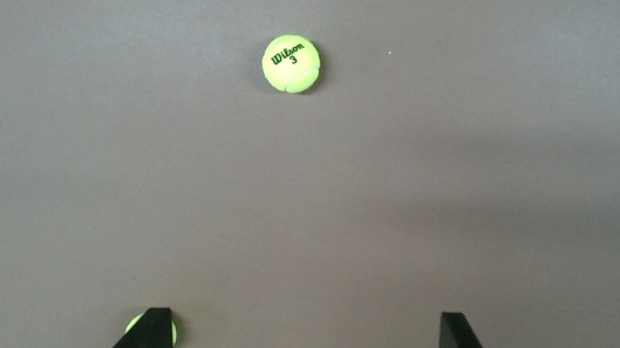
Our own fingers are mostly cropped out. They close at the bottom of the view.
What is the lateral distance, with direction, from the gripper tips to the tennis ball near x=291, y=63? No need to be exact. My estimate is 4 cm left.
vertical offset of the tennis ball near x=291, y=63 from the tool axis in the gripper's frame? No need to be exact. Move the gripper 15 cm up.
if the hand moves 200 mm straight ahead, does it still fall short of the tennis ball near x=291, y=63 Yes.
